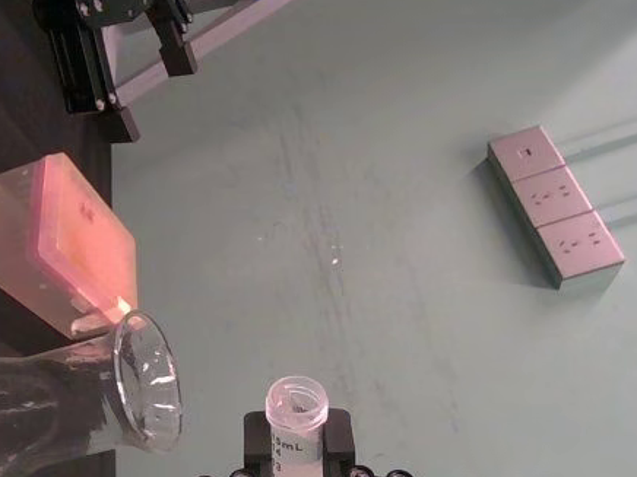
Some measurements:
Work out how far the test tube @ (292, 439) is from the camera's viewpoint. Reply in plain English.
Measured from the camera, the test tube @ (292, 439) is 14.9 centimeters away.
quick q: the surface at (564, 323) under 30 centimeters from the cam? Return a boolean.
False
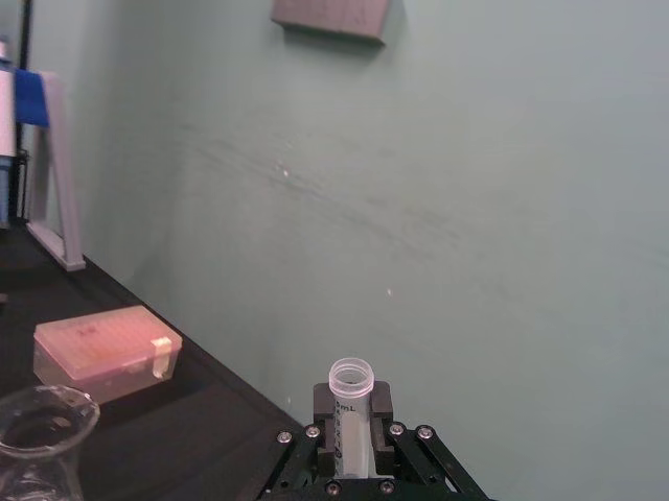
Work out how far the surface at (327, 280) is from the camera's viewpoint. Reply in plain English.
Measured from the camera, the surface at (327, 280) is 84.4 centimeters away.
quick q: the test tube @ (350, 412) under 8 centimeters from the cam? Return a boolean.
False
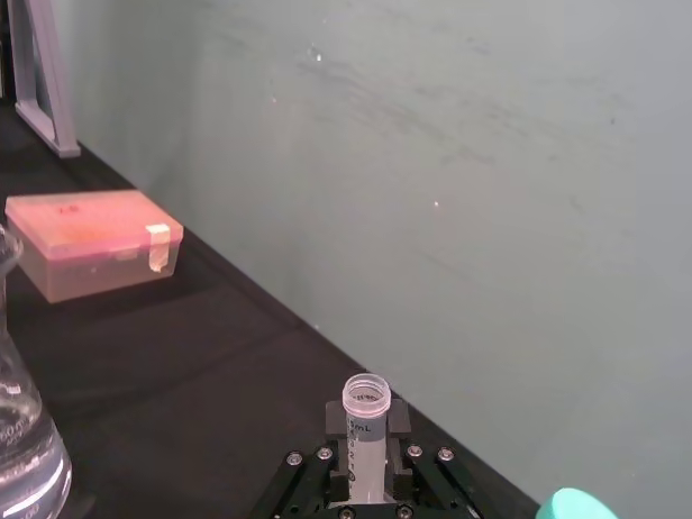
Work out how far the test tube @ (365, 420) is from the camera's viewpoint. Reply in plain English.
Measured from the camera, the test tube @ (365, 420) is 14.8 centimeters away.
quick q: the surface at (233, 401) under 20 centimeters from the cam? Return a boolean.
False
